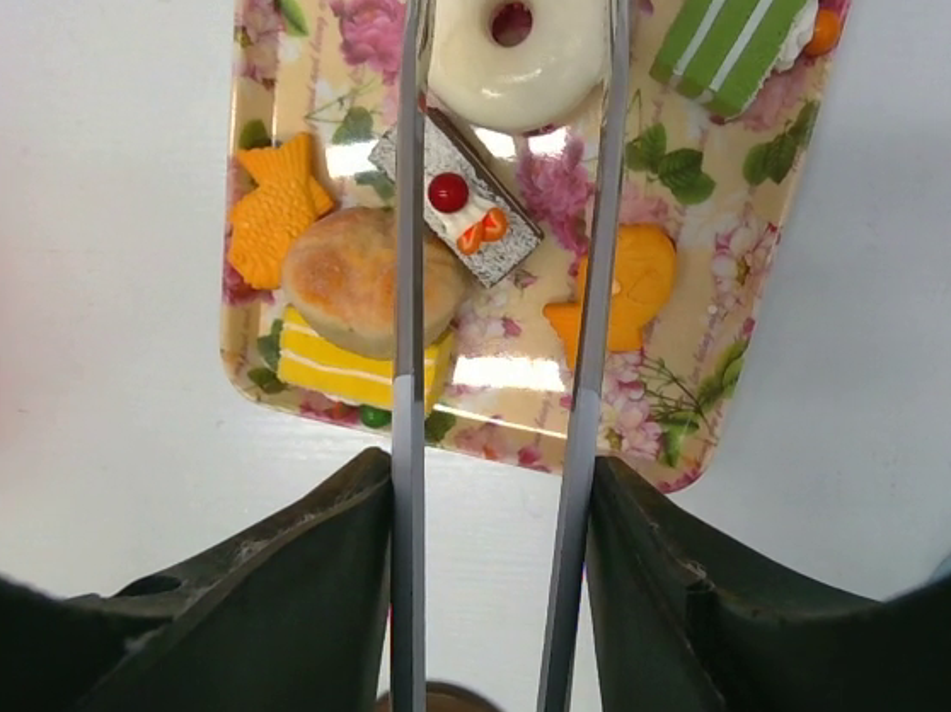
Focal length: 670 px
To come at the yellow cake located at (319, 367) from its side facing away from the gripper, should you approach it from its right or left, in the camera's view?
left
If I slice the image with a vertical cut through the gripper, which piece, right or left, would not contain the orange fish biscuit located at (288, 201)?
right
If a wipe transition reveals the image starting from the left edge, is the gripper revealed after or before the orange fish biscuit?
after
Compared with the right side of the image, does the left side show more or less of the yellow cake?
more
